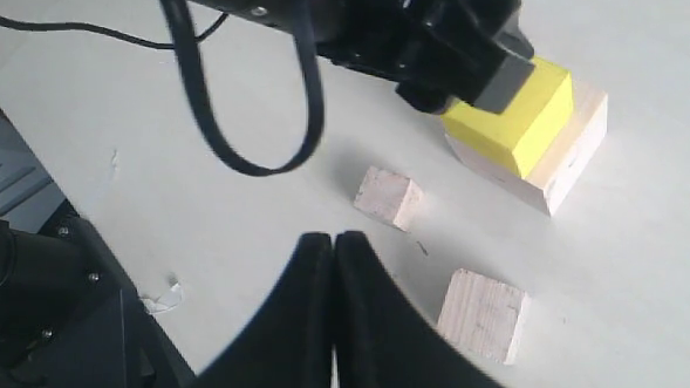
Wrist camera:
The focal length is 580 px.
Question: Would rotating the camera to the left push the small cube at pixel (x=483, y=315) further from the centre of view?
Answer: yes

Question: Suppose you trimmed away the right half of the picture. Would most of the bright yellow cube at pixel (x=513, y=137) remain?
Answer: no

